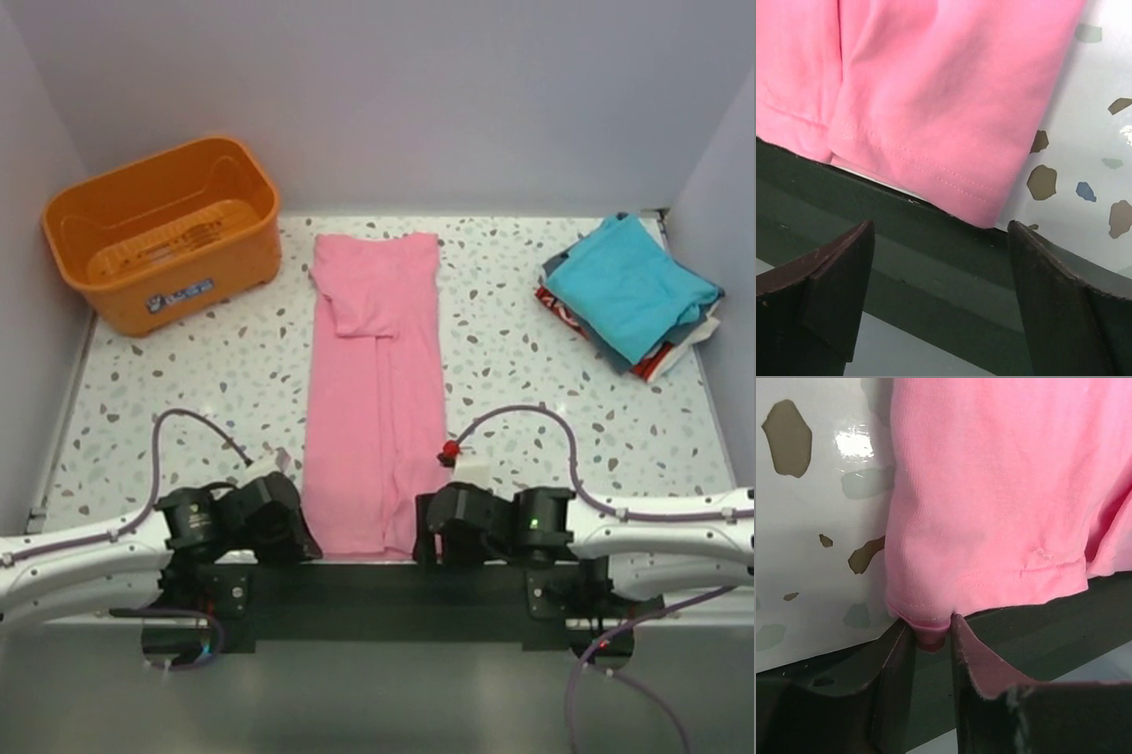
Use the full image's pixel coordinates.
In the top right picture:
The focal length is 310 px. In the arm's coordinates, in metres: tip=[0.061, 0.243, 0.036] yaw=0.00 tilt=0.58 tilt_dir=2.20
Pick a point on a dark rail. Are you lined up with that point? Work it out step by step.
Dark rail: at (921, 258)
Where the gripper would land: (953, 213)
Error right in the image ≈ -0.024 m
Error up in the image ≈ -0.042 m
Image right, in the arm's axes = (cos(yaw), sin(yaw)) = (cos(0.00), sin(0.00)) = (1.000, 0.000)
Image up, in the arm's axes = (-sin(yaw), cos(yaw)) = (0.000, 1.000)
Move = error right · image right + error up · image up = -0.024 · (1.000, 0.000) + (-0.042) · (0.000, 1.000) = (-0.024, -0.042) m
Goal = tip + move = (0.061, 0.243) + (-0.024, -0.042) = (0.037, 0.201) m
Length of the move = √((-0.024)² + (-0.042)²) = 0.048 m
Lined up (within 0.02 m)? 0.048 ≥ 0.02, so no
